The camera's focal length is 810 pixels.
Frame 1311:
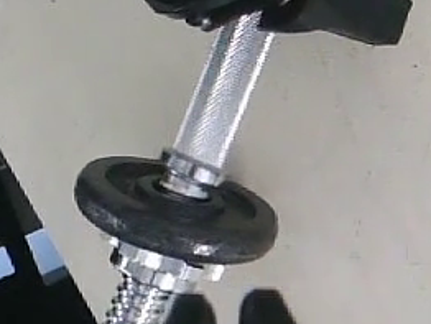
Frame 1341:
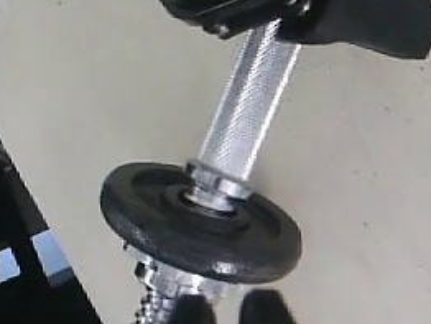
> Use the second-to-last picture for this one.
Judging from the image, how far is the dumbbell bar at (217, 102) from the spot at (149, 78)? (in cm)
Looks like 12.7 centimeters.
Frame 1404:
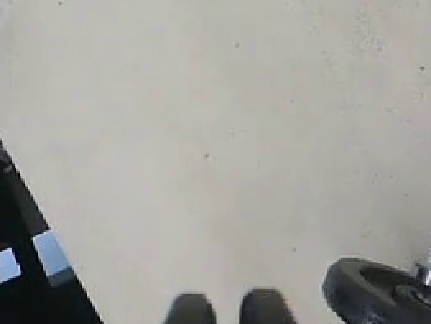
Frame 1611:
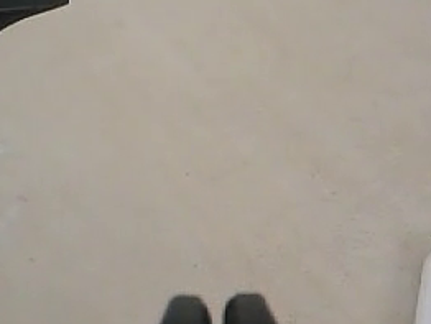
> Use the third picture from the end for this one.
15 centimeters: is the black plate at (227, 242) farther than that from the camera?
yes
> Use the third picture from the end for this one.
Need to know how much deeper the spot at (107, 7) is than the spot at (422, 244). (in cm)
Roughly 7.9 centimeters.
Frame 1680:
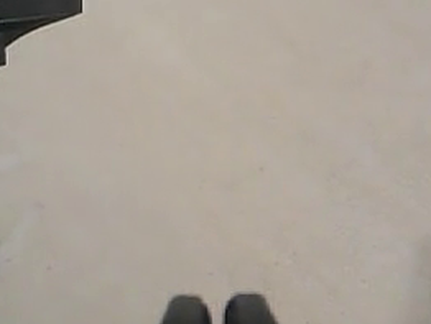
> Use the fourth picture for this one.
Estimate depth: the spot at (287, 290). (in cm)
The camera is 60.3 centimeters from the spot at (287, 290).
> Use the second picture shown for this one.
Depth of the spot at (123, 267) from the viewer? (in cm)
Its depth is about 43.1 centimeters.
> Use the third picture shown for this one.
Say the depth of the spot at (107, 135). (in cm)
It's about 44.1 centimeters away.
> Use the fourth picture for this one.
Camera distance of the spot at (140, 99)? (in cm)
About 77.9 centimeters from the camera.
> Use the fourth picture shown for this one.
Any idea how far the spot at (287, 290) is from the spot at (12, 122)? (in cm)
Close to 31.9 centimeters.
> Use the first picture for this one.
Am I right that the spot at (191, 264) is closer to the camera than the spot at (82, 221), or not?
yes
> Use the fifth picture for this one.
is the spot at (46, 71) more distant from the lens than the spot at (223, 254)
yes
